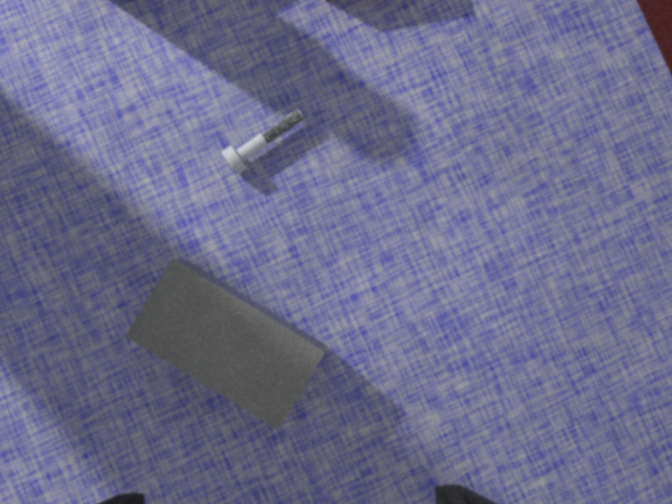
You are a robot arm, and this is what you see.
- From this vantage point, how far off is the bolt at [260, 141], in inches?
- around 13 inches
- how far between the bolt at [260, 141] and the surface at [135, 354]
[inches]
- around 5 inches
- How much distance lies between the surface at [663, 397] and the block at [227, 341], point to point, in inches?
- around 10 inches
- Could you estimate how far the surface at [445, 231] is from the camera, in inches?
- around 13 inches
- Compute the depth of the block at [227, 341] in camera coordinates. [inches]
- around 12 inches
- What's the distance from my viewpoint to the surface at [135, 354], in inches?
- around 13 inches
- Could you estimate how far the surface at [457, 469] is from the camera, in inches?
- around 13 inches
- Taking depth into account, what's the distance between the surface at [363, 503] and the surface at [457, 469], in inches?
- around 2 inches
